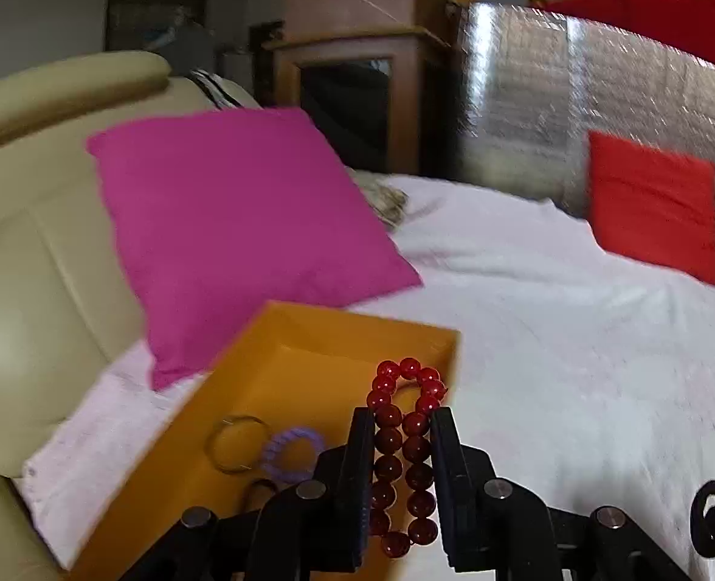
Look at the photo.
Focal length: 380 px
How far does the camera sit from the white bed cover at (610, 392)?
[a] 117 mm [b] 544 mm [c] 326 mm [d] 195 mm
[c] 326 mm
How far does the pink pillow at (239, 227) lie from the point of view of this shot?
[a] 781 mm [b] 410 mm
[b] 410 mm
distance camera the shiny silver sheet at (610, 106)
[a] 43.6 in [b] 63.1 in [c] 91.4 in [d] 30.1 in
[d] 30.1 in
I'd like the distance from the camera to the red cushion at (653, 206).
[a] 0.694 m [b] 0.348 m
[a] 0.694 m
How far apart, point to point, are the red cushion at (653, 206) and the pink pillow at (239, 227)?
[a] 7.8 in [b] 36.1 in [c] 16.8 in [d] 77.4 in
[b] 36.1 in
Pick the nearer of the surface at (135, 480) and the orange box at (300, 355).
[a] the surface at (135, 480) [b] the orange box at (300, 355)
[a] the surface at (135, 480)
